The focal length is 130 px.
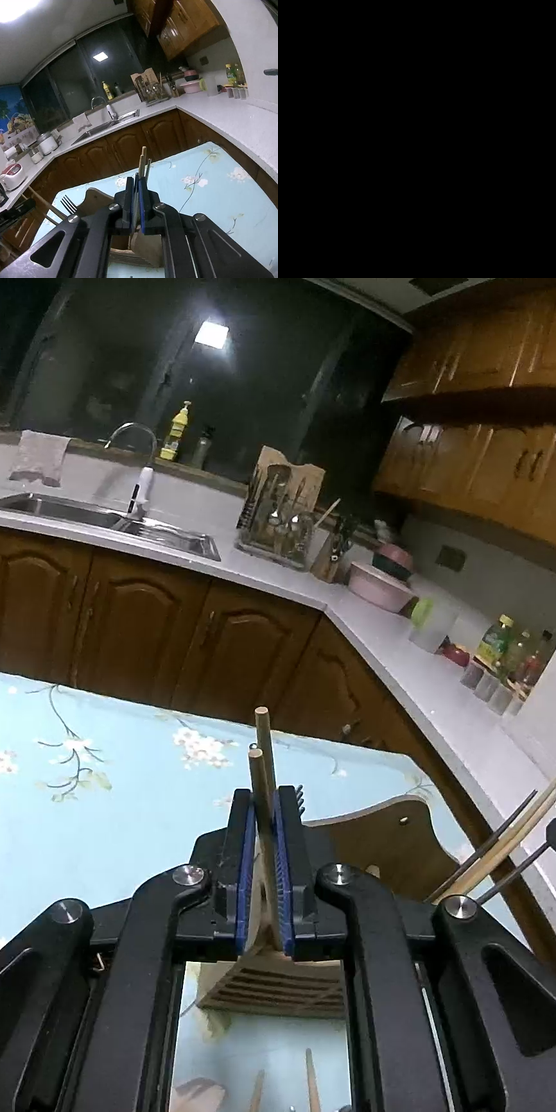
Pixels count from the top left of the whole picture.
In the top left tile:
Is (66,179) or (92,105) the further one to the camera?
(92,105)

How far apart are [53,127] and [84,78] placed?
3.270 ft

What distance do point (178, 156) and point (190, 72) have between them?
4.032 feet

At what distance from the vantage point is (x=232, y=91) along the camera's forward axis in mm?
684

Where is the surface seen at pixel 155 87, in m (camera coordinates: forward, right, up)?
(1.401, 0.189, 0.577)

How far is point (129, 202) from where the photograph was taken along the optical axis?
0.082 meters

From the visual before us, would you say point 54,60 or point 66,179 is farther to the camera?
point 54,60

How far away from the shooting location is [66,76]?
5.480ft

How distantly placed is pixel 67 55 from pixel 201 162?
2249mm

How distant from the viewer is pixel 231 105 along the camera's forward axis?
1.991 ft

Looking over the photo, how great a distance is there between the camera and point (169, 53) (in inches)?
51.13

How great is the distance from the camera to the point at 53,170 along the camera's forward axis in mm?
1234

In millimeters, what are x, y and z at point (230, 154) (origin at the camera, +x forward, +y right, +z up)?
(410, 348, -52)

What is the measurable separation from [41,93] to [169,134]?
2169 millimetres

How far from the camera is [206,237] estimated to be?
0.151 feet

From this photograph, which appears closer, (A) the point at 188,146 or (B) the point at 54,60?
(A) the point at 188,146

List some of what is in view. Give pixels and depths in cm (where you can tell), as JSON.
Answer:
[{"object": "rice cooker", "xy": [13, 175]}, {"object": "thin dark metal utensil", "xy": [148, 168]}, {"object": "fork", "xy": [68, 205], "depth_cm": 20.5}]

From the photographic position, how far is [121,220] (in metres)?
0.068
